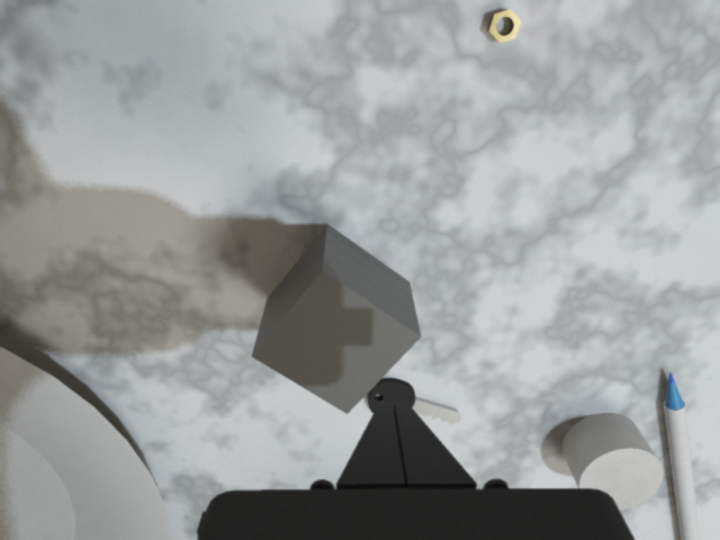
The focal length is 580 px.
[request] How far apart are the nut at column 511, row 30 and the surface at column 299, row 423 in real space, point to point?
(A) 0.064 m (B) 0.037 m (C) 0.112 m (D) 0.194 m
[reply] (D) 0.194 m
[request] Give me the depth of the nut at column 511, row 30.
(A) 0.202 m (B) 0.052 m (C) 0.103 m
[reply] (A) 0.202 m
[request] what is distance between the surface at column 552, row 104 and the cylinder at column 612, row 458
(A) 0.159 m (B) 0.334 m
[reply] (A) 0.159 m
[request] Calculate the distance from the pen at column 681, row 461 to the surface at column 718, row 207.
(A) 0.039 m (B) 0.071 m (C) 0.129 m (D) 0.022 m
[reply] (C) 0.129 m
